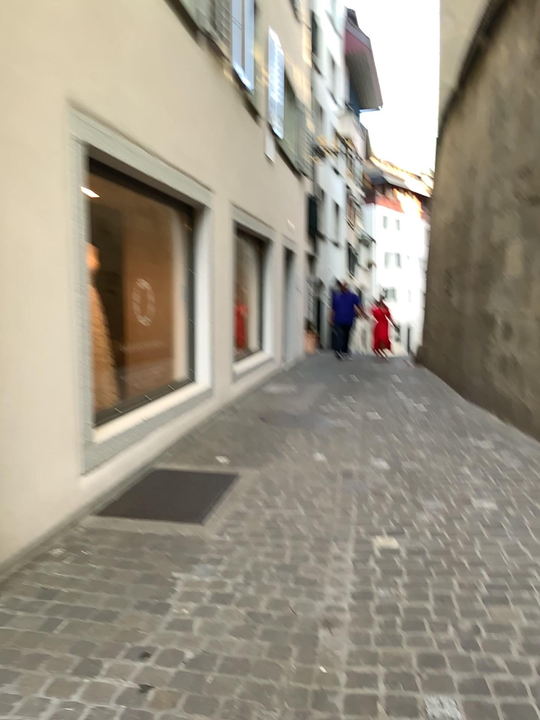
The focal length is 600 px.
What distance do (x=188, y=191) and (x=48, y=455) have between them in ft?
7.73

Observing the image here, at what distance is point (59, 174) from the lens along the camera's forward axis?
9.68 feet

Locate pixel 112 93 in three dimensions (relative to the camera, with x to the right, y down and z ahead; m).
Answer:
(-0.90, -1.49, 3.44)

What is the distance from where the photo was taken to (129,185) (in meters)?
3.94

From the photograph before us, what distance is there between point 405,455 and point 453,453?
36cm

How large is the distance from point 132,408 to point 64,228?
1.53m

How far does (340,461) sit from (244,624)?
2155 mm

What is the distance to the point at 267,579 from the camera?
8.68ft

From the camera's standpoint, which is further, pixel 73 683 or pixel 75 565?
pixel 75 565

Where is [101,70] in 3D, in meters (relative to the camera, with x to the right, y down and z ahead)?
(-0.94, -1.57, 3.35)

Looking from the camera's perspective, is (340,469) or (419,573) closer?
(419,573)

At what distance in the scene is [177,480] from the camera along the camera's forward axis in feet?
12.9

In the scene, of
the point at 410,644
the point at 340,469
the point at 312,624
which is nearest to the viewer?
the point at 410,644

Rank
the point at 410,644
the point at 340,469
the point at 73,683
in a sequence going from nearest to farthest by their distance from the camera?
the point at 73,683 < the point at 410,644 < the point at 340,469

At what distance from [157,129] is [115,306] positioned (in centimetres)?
134

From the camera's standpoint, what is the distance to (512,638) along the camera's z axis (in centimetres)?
218

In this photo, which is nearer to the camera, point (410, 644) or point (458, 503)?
point (410, 644)

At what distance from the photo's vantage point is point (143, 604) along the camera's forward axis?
2.41 meters

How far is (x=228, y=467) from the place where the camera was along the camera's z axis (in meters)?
4.22

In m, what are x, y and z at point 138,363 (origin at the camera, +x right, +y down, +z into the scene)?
(-0.85, 0.07, 3.90)

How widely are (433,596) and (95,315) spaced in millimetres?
2196

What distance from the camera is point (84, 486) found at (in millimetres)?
3266

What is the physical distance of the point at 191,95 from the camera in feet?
15.9
